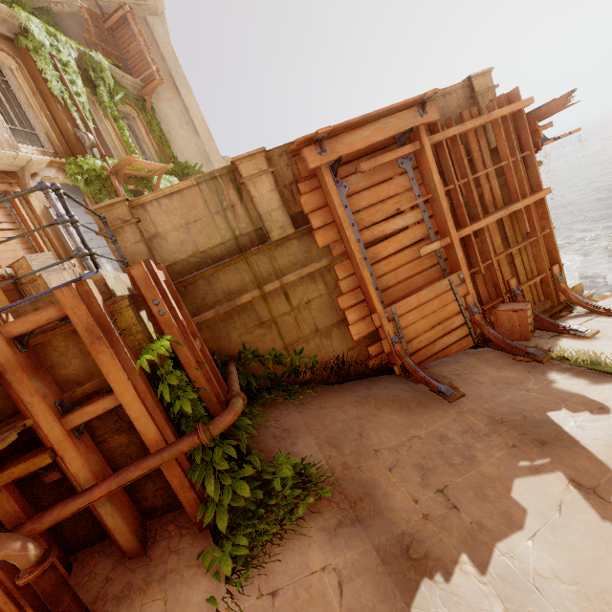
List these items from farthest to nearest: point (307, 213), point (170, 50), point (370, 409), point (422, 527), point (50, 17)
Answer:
point (170, 50), point (50, 17), point (307, 213), point (370, 409), point (422, 527)

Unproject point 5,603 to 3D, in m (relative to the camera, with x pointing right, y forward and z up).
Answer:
(-2.50, 2.55, -2.48)

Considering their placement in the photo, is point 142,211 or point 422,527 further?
point 142,211

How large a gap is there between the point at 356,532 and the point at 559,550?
5.71 ft

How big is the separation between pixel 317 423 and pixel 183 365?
7.53ft

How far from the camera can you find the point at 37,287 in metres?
7.14

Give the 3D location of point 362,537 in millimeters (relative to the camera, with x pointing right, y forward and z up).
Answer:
(571, 3070, -2327)

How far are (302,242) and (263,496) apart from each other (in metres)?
3.98

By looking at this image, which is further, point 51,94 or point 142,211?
point 51,94

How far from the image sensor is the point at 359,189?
5.66 metres

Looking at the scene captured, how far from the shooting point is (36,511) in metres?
3.17

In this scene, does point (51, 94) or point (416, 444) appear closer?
point (416, 444)

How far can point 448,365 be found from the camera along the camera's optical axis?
5.71 m

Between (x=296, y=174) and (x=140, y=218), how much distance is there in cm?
277

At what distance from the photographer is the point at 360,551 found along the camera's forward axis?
2.95m

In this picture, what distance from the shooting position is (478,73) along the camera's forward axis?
6227 mm

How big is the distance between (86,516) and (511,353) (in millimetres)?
6723

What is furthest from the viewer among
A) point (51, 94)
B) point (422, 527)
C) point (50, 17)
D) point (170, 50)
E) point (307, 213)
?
point (170, 50)

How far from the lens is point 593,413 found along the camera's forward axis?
3.68 meters

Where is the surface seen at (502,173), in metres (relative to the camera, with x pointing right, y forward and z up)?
(4.30, 6.69, 2.90)

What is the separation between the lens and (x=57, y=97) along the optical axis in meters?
9.88

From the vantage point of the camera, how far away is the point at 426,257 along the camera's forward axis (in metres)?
6.18

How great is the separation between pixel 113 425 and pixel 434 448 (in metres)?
3.83
